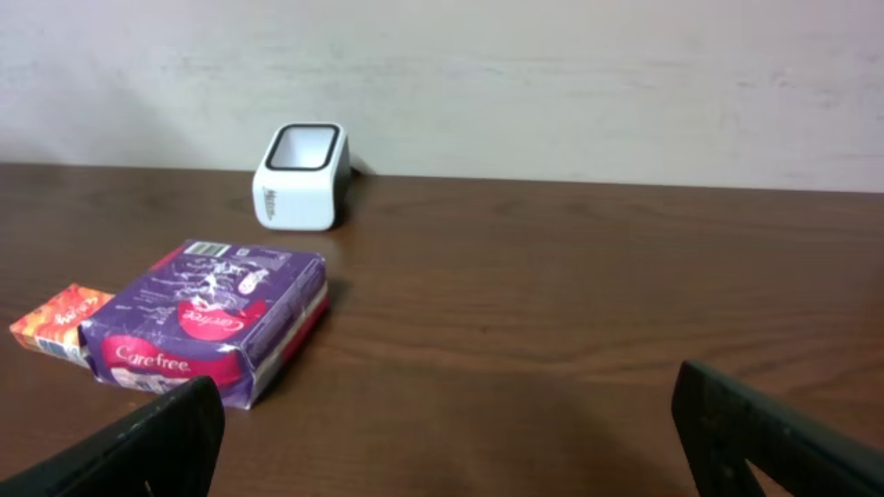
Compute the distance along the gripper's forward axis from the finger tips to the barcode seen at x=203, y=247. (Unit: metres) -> It's 0.247 metres.
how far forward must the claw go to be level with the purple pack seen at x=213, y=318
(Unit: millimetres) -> About 164 millimetres along the axis.
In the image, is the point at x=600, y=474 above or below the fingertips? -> The point at x=600, y=474 appears below the fingertips in the image.
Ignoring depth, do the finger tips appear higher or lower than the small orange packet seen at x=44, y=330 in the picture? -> The finger tips are lower in the picture.
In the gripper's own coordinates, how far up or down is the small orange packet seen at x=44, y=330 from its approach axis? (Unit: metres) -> The gripper should go 0.112 metres down.
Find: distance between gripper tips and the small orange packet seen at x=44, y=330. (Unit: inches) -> 13.8 inches.
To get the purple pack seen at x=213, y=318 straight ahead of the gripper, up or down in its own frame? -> You'd move down.
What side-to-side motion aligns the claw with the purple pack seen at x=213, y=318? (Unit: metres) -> It comes to 0.142 metres left.
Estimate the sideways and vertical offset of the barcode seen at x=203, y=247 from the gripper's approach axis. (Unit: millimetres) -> It's 187 millimetres left and 76 millimetres down in the gripper's frame.
